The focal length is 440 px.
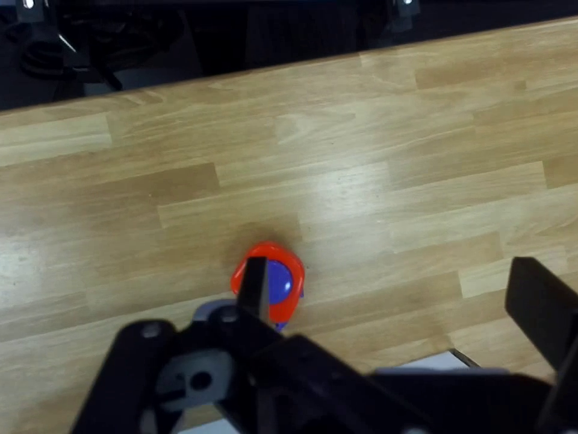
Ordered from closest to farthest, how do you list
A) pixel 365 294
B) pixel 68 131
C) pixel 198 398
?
pixel 198 398, pixel 68 131, pixel 365 294

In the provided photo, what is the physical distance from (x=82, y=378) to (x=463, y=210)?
0.351 metres

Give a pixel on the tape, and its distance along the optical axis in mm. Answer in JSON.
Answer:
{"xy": [284, 312], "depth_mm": 351}

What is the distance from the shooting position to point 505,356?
0.401 m

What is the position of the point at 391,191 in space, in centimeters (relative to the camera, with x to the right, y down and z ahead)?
(8.9, -2.2, 38.0)

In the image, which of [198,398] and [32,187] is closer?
[198,398]

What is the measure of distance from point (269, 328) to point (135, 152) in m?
0.282

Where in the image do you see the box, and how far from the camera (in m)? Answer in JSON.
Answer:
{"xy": [439, 361], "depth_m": 0.380}

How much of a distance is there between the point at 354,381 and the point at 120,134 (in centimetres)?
32.0

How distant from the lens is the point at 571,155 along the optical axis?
394mm

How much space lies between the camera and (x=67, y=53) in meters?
0.366

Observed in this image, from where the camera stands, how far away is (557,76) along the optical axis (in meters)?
0.388

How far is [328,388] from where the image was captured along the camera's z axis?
0.083 metres

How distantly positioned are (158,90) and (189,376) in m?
0.288

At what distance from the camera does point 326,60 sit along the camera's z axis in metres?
0.367

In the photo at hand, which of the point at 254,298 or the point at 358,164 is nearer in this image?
the point at 254,298

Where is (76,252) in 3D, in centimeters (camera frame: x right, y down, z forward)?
(-16.7, 2.8, 35.7)

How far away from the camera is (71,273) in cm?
35.8

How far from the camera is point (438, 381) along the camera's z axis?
9.3 centimetres
